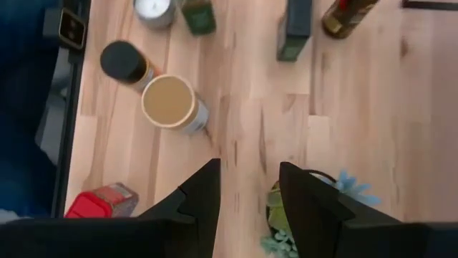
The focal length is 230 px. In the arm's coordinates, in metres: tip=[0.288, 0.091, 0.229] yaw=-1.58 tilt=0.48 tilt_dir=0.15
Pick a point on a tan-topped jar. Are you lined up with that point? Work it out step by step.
Tan-topped jar: at (168, 101)
Where the gripper would land: (251, 161)
Offset right in the image ≈ -0.089 m
Offset up in the image ≈ 0.066 m
Image right, in the arm's axes = (cos(yaw), sin(yaw)) = (cos(-1.58), sin(-1.58)) = (-0.009, -1.000)
Image up, in the arm's axes = (-sin(yaw), cos(yaw)) = (1.000, -0.009)
Move = offset right × image right + offset up × image up = -0.089 × (-0.009, -1.000) + 0.066 × (1.000, -0.009) = (0.067, 0.088) m
New position = tip + move = (0.288, 0.091) + (0.067, 0.088) = (0.355, 0.179) m
Length of the move = √(0.067² + 0.088²) = 0.111 m
Lined up (within 0.02 m)? 0.111 ≥ 0.02, so no
